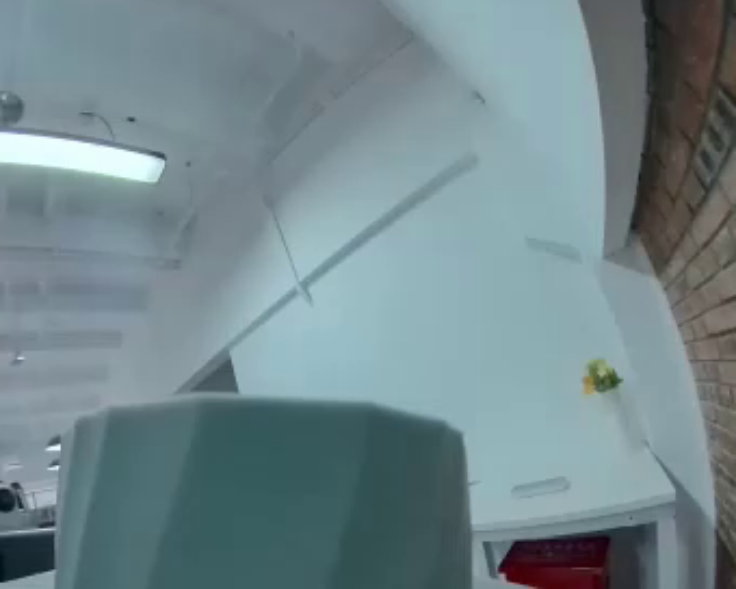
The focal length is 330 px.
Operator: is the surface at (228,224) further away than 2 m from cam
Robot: Yes
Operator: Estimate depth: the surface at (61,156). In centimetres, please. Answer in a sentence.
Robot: The surface at (61,156) appears at a camera distance of 124.8 cm.
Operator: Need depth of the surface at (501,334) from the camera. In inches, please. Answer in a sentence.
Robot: The surface at (501,334) has a depth from the camera of 57.4 in.
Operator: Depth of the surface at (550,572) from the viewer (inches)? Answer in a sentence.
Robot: Measured from the camera, the surface at (550,572) is 30.3 in away.
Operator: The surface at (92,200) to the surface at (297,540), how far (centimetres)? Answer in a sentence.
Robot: A straight line from the surface at (92,200) to the surface at (297,540) would be 318.9 cm long.
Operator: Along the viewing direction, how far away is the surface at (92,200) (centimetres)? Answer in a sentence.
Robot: The camera sees the surface at (92,200) at a depth of 217.0 cm.
